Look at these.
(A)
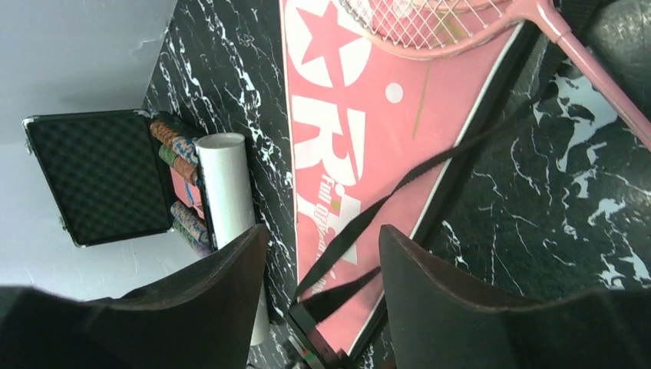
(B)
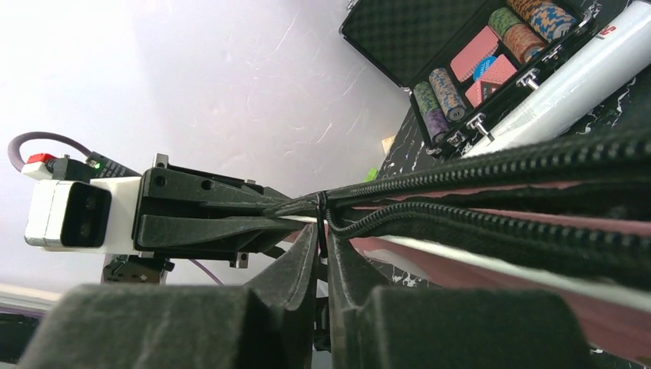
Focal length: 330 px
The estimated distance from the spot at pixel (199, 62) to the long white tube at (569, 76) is 63.0 centimetres.
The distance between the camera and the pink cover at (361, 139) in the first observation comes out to 30.2 centimetres.
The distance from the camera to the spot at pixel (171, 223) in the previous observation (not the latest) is 80.3 centimetres.
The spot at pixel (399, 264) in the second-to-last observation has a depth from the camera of 10.7 centimetres.
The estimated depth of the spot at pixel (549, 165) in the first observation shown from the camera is 21.0 centimetres.
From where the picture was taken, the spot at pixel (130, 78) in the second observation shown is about 63.7 centimetres away.
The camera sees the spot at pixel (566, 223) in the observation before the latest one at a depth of 21.3 centimetres.
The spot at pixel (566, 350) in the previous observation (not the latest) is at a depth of 3.8 centimetres.
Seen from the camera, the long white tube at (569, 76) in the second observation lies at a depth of 40.8 centimetres.
